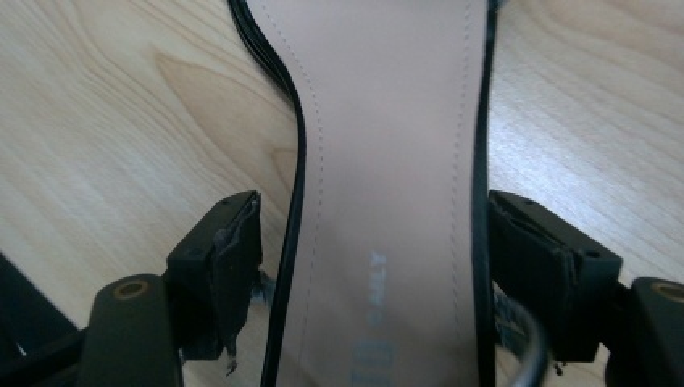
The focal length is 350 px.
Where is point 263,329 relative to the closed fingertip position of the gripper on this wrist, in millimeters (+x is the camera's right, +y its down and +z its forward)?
(-35, 37, 5)

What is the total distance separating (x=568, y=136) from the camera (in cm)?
11.5

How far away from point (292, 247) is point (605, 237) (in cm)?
10.3

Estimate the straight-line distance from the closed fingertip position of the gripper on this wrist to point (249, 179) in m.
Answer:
0.05

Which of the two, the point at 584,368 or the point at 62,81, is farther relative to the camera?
the point at 62,81

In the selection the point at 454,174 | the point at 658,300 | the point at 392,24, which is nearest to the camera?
the point at 658,300

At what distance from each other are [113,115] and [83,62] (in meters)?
0.02

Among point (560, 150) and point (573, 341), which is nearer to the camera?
point (573, 341)

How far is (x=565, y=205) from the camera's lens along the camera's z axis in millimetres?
116

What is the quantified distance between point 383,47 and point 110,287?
0.317ft

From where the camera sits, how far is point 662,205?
4.45 inches

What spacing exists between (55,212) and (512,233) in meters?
0.16

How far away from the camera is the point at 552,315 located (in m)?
0.07

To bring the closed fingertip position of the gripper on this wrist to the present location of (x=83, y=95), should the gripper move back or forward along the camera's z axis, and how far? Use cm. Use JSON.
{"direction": "forward", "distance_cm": 2.0}

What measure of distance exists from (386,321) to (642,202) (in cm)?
9.9

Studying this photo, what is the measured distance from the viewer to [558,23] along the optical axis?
0.376 feet

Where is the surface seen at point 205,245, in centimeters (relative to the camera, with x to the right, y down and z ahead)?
(-2.7, 1.0, 7.0)

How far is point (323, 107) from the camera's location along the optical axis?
10.9 centimetres

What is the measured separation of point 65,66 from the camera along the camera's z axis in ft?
0.44

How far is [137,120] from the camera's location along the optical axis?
0.13 m

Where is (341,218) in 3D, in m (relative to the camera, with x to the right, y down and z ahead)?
(0.000, 0.007, 0.100)

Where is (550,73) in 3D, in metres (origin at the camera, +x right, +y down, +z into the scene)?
(0.070, -0.040, 0.115)

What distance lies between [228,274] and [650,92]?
0.457 feet

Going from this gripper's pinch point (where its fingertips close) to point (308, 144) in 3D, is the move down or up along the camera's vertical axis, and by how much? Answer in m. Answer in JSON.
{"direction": "up", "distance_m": 0.023}

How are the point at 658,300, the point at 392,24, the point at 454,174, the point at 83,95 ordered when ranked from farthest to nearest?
the point at 83,95
the point at 392,24
the point at 454,174
the point at 658,300

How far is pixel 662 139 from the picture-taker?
0.11 metres
